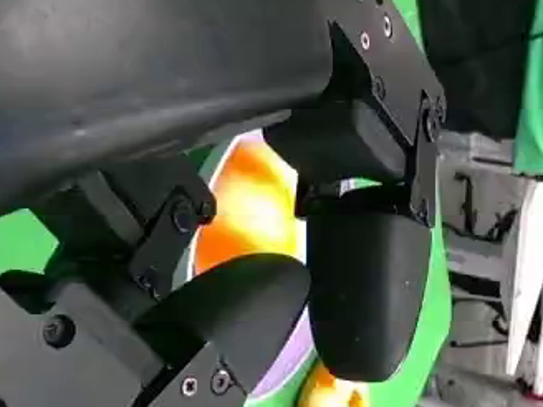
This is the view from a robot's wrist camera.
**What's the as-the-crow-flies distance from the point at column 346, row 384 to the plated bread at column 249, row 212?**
Estimated: 21.8 cm.

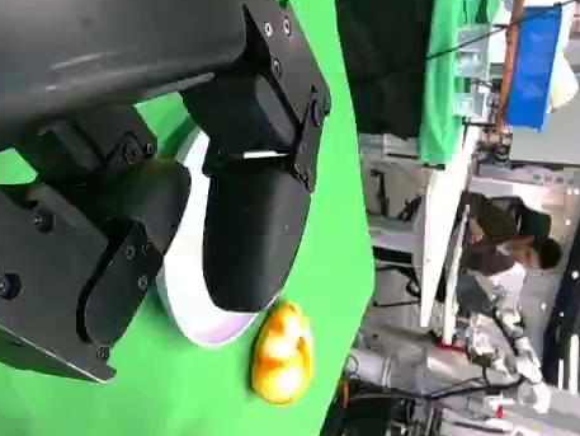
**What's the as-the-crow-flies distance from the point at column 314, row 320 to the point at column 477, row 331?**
Estimated: 240.0 cm.

